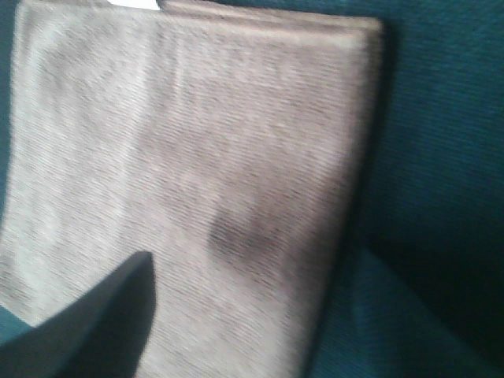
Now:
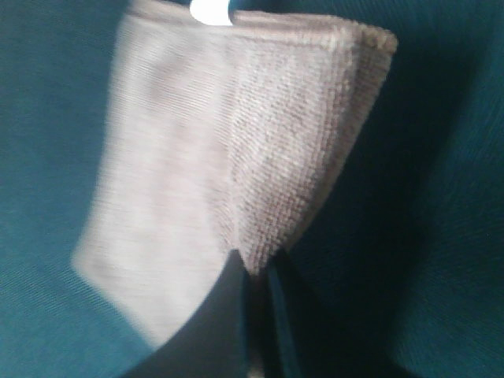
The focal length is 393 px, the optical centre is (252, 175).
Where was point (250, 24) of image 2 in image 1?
out of view
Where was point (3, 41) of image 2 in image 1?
out of view
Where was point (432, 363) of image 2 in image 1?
out of view
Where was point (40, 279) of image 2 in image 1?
out of view
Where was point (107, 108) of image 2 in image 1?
[6, 106]
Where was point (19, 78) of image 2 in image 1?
out of view
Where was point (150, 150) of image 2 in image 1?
[52, 150]
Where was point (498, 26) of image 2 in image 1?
out of view
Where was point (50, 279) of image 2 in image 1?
out of view
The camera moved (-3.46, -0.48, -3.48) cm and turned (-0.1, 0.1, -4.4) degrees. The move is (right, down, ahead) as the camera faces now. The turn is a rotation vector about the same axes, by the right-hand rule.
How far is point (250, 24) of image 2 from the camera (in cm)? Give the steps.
Same point in image 1: out of view, so can't triangulate
Estimated depth ≈ 17.3 cm
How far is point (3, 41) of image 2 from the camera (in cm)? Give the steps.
Same point in image 1: out of view, so can't triangulate
Estimated depth ≈ 28.6 cm
